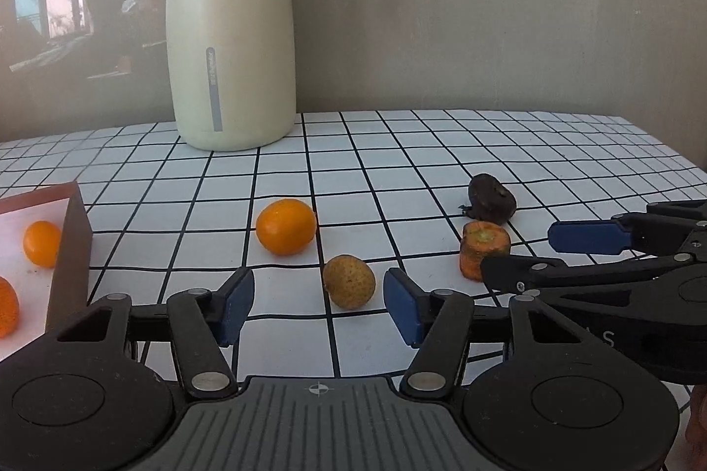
Query: Reading the photo row by row from the top, which of the tall cream thermos jug at column 230, row 34 or the orange at column 287, row 223 would you reach first?
Result: The tall cream thermos jug.
Query: In a coordinate system for this image where y increases upward, would the tall cream thermos jug at column 230, row 34 get a lower y value than the orange at column 287, row 223?
Result: No.
